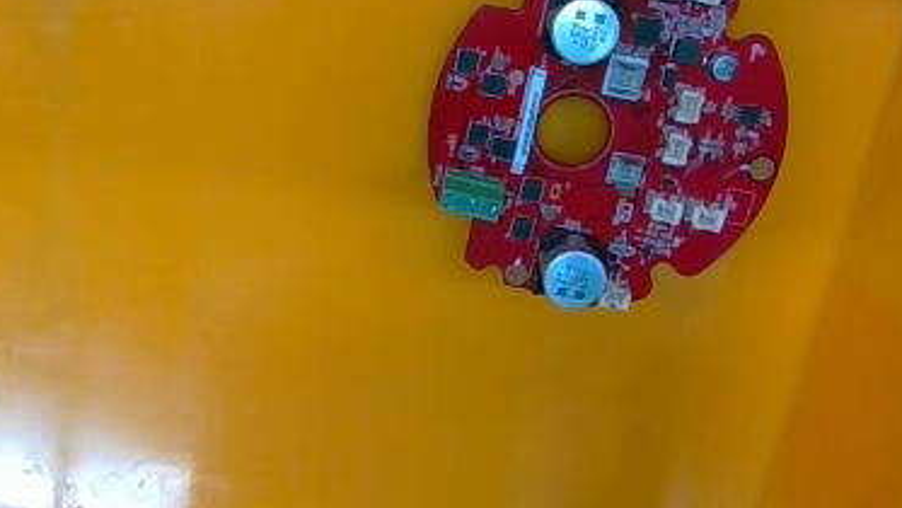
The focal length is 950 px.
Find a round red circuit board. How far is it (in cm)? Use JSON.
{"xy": [608, 124], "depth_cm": 24.6}
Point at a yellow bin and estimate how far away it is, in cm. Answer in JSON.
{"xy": [153, 214], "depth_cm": 25.6}
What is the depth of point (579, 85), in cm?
24.2
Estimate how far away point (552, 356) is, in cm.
27.9
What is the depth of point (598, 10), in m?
0.22
